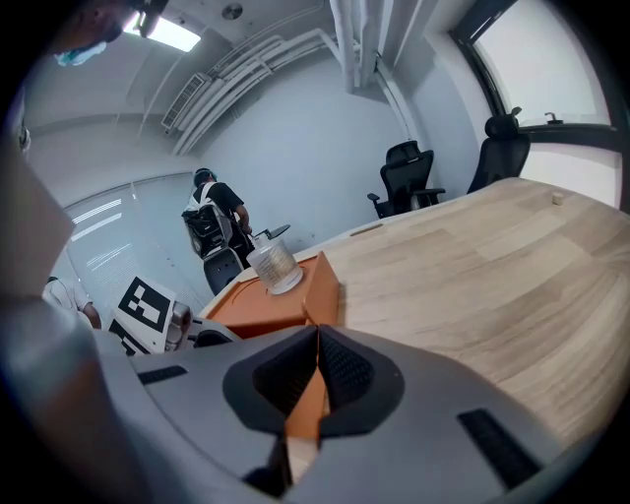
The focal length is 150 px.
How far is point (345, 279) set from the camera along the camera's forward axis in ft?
1.007

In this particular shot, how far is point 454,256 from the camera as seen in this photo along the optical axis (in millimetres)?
204

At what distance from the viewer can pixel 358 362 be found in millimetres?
69

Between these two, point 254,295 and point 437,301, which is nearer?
point 437,301

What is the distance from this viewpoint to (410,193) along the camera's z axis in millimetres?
1165

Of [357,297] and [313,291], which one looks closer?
[313,291]

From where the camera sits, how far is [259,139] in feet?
5.874

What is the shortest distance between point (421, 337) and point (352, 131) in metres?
2.166

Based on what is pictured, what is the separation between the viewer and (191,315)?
155mm

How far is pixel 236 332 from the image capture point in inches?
8.18

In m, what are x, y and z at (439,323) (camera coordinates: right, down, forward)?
(0.145, 0.085, 0.137)

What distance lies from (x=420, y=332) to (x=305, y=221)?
2189 mm

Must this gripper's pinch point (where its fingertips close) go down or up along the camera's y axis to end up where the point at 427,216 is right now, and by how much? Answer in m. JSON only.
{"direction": "up", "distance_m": 0.157}

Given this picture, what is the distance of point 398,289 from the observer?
0.215 meters

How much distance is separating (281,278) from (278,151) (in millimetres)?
2229

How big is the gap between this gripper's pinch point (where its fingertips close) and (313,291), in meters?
0.083

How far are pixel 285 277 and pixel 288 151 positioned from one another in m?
2.158

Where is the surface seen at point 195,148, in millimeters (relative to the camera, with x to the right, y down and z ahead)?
(-2262, -1919, 1959)

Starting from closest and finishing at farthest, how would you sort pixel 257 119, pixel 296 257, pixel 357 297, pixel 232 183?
1. pixel 357 297
2. pixel 296 257
3. pixel 257 119
4. pixel 232 183

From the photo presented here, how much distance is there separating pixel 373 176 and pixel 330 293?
197.3 centimetres

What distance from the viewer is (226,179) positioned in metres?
2.147

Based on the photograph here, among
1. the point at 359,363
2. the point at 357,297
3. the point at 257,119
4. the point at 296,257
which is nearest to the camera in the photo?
the point at 359,363

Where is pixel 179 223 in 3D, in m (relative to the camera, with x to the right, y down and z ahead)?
(-1.990, -0.398, 1.678)

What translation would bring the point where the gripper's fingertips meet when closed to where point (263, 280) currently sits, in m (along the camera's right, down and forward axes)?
(-0.079, -0.007, 0.121)

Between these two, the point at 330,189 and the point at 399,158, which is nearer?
the point at 399,158

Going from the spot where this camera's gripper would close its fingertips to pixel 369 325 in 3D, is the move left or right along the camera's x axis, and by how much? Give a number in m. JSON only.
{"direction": "right", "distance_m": 0.079}

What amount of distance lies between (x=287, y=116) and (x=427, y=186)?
195.2 centimetres
